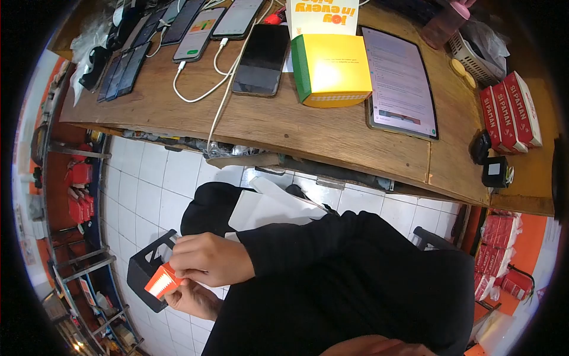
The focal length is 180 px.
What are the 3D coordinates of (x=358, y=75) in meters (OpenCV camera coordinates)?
(0.094, -0.142, 0.208)

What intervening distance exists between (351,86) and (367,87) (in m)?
0.026

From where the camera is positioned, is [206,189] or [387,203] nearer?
[206,189]

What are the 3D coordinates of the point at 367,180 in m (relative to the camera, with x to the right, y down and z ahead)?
(0.424, 0.008, 0.930)

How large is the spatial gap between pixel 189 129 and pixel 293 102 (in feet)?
0.600

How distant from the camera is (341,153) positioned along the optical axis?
0.272 metres

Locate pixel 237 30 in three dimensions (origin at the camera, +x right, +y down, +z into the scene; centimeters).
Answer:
(-10.4, -29.1, 25.7)

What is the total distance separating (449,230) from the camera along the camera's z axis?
106.6 centimetres

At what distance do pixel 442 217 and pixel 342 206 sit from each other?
923mm

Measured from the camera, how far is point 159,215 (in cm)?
106.9

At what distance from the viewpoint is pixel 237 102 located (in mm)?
270

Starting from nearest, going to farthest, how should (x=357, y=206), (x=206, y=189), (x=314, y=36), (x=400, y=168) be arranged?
(x=314, y=36), (x=400, y=168), (x=206, y=189), (x=357, y=206)

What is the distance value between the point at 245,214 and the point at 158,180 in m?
1.124

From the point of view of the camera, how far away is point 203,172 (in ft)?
3.468

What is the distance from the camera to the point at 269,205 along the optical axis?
0.363 m

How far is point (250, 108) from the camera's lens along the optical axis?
0.271 metres

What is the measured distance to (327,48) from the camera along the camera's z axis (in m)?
0.191

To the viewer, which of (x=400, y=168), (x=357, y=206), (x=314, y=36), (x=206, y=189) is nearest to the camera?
(x=314, y=36)

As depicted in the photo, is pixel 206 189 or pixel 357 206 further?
pixel 357 206

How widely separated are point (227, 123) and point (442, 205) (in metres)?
1.593

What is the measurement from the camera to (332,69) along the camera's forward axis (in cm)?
20.3

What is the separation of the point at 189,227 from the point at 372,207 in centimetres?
102.1
